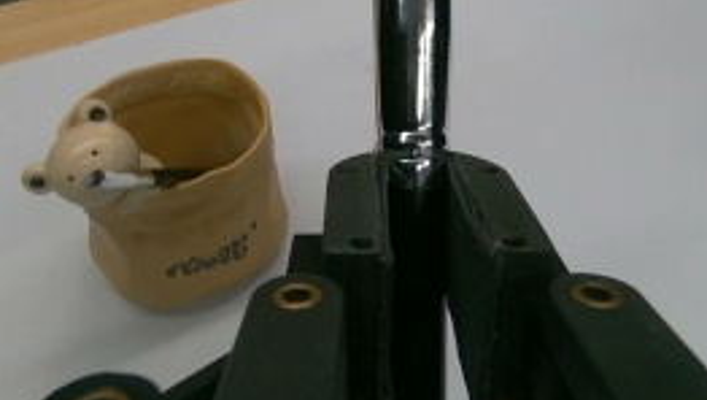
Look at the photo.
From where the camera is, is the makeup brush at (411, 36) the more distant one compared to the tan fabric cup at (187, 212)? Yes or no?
no

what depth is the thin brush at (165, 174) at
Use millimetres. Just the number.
199

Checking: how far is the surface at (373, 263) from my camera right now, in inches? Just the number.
2.8

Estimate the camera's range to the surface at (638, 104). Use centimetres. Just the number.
32.9

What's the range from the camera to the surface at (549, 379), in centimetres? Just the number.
7.1

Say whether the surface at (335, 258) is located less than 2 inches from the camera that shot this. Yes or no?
no

